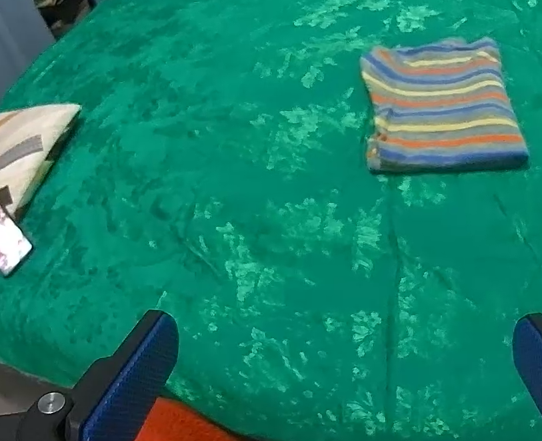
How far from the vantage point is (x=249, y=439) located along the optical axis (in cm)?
36.5

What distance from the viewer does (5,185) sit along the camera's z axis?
0.621 metres

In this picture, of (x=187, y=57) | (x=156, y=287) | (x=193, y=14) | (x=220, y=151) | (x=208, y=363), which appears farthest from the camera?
(x=193, y=14)

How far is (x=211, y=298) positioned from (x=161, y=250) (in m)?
0.103

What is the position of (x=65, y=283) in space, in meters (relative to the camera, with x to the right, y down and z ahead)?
(-0.276, 0.085, 0.492)

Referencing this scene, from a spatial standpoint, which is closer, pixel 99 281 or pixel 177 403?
pixel 177 403

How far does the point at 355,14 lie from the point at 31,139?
663mm

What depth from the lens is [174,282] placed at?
0.444 metres

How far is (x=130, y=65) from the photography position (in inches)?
32.68

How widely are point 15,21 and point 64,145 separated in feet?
4.656

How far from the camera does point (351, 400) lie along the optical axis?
32.0 cm

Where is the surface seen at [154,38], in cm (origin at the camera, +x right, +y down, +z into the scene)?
(-29.5, -42.6, 89.2)

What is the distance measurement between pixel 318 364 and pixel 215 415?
0.115 meters

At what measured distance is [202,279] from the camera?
1.434ft

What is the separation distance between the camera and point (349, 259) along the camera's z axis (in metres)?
0.401

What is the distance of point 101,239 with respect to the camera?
523mm

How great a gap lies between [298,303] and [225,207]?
0.162 meters

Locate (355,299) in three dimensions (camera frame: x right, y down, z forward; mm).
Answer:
(78, 75, 373)

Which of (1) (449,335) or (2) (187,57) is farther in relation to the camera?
(2) (187,57)

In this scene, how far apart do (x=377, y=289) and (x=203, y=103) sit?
43.0 cm

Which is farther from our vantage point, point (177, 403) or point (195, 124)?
point (195, 124)

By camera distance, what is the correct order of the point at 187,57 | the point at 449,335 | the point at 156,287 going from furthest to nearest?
1. the point at 187,57
2. the point at 156,287
3. the point at 449,335

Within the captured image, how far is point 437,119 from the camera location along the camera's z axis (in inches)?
17.86
